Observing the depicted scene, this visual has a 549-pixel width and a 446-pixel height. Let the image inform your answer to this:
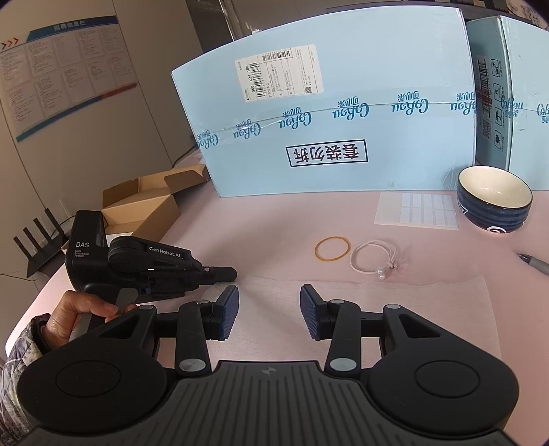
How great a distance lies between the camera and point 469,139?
0.263 meters

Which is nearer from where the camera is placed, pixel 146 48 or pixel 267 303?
pixel 267 303

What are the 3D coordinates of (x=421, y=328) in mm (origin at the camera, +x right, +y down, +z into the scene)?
(52, 33, 70)

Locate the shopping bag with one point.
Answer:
(395, 298)

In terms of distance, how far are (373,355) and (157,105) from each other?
2.416 meters

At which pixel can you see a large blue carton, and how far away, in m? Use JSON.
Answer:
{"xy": [343, 113], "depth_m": 0.330}

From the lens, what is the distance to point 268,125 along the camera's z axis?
38.8cm

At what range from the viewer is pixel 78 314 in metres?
0.199

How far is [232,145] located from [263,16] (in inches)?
159.10

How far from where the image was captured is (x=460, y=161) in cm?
28.9

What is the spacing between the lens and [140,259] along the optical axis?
8.96 inches

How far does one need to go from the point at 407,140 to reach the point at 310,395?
36.8 cm

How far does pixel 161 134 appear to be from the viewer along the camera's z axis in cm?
204.7

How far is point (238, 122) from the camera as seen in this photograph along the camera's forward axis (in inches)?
15.86

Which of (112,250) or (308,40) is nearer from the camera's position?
(112,250)

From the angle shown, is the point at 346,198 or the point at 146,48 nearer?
the point at 346,198

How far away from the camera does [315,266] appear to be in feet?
0.960

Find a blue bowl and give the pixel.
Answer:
(494,199)

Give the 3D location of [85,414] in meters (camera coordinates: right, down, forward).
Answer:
(-0.038, 0.038, 0.032)

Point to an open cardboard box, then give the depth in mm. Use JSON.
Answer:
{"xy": [144, 206], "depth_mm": 531}

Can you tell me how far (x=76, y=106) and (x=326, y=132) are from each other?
1795 millimetres
